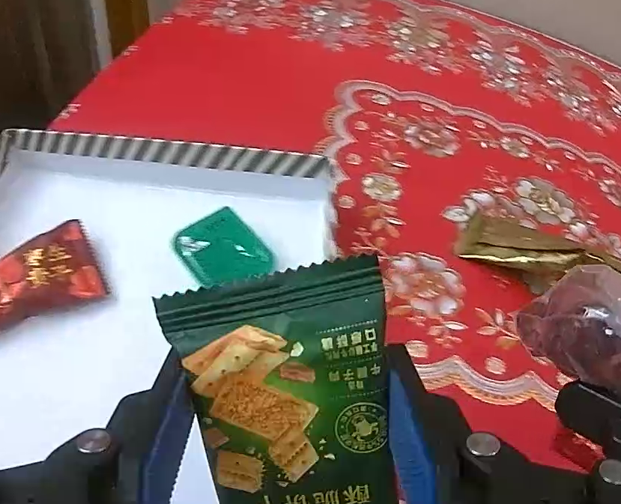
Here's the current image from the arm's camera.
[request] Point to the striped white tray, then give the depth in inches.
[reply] 173,155, 10.6 inches
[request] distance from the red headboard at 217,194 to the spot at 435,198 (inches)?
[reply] not in this picture
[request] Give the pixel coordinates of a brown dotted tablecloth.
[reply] can't see any brown dotted tablecloth
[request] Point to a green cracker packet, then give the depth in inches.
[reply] 282,421, 4.1 inches
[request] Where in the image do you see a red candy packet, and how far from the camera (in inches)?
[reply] 33,275, 8.3 inches
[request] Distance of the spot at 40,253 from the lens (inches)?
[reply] 8.7
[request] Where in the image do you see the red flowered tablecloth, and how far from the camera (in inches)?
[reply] 443,105, 15.6 inches
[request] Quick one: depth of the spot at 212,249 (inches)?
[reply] 9.5
